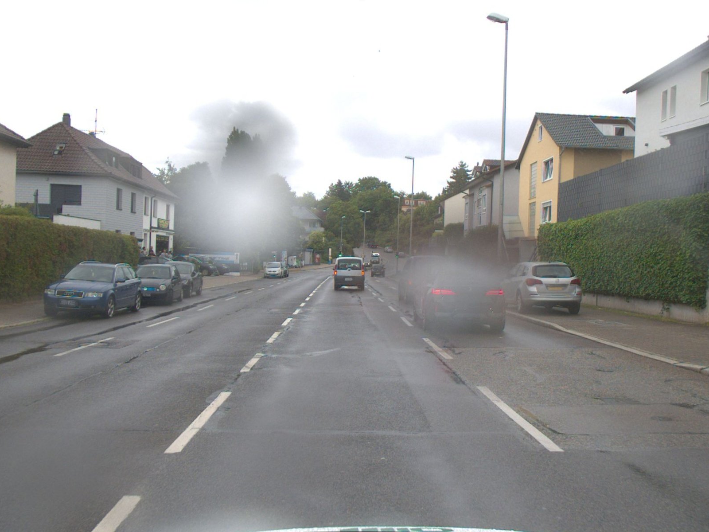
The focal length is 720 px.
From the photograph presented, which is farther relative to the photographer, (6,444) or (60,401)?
(60,401)

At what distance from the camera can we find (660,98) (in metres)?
31.4

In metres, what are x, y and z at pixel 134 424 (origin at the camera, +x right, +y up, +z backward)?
(-2.09, -1.44, -6.82)

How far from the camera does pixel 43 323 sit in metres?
18.0

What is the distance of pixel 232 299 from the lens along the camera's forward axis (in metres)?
30.3

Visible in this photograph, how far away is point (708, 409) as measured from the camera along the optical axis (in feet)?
25.2

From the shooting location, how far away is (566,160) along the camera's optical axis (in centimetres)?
4634

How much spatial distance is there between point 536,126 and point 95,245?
3442 cm

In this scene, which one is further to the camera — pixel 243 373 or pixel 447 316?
pixel 447 316

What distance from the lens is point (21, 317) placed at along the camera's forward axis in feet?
62.6

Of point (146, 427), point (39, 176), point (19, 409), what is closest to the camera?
point (146, 427)

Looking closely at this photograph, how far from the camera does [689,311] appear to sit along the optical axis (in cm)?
1853

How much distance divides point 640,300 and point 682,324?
14.3ft

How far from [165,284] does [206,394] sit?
17.9 metres

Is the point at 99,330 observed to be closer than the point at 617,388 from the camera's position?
No

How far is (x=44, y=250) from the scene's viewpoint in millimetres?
23581

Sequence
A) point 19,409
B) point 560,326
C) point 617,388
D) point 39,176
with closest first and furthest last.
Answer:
point 19,409, point 617,388, point 560,326, point 39,176

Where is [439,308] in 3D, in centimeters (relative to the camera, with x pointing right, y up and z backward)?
(185, -88, -1546)

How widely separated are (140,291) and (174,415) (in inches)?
645

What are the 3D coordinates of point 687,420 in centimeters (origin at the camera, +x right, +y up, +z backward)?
(334, -147, -717)

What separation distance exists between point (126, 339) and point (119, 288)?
21.2 feet

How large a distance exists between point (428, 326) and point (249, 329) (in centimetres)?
427

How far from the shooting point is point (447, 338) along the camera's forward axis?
15607 millimetres
